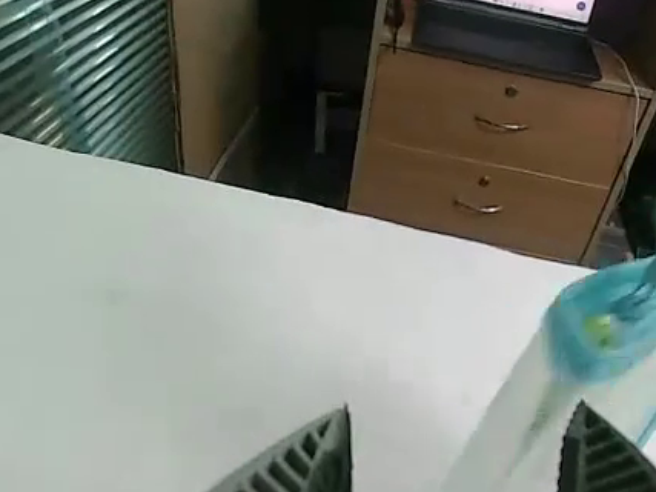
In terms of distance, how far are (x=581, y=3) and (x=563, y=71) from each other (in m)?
0.22

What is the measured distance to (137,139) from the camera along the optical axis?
1130 millimetres

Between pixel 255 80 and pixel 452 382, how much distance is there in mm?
1288

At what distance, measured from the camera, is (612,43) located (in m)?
1.37

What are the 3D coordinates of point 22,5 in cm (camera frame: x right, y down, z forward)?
(-34.4, -27.1, 83.8)

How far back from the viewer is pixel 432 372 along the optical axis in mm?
437

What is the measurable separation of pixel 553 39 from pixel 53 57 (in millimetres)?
905

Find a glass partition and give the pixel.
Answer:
(22, 22)

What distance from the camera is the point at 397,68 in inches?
49.23

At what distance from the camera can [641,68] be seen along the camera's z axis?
4.197ft

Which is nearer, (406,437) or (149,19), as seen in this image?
(406,437)

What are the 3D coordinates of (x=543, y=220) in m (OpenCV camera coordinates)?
(0.436, -0.052, 1.380)

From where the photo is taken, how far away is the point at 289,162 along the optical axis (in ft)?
6.13

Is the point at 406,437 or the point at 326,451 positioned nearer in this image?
the point at 326,451

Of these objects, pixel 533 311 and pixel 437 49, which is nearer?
pixel 533 311

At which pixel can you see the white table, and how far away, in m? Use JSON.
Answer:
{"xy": [83, 331], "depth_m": 0.433}

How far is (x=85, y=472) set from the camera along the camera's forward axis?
1.158 feet

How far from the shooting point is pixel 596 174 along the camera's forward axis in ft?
4.29

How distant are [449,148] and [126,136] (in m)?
0.58
